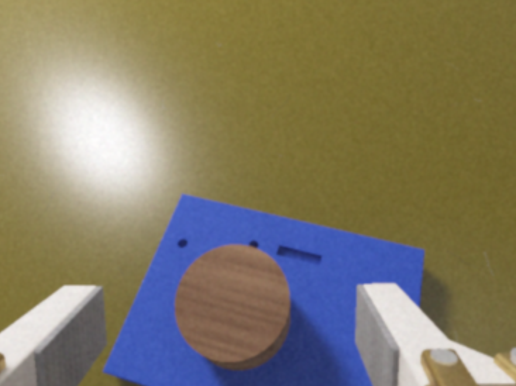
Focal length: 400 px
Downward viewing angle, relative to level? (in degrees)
60 degrees.
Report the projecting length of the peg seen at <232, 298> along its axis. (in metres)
0.026 meters.
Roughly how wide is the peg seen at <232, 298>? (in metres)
0.041 meters.
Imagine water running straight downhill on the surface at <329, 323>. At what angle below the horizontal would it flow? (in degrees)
0 degrees.
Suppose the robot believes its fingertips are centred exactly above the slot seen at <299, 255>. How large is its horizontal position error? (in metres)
0.042 meters.
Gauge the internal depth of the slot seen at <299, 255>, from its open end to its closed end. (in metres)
0.003 meters.
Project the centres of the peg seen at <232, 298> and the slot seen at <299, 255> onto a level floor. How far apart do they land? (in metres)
0.036 meters.
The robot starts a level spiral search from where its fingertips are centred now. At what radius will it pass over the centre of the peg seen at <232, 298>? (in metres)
0.012 meters.
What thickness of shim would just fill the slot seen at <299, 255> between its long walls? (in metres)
0.005 meters.
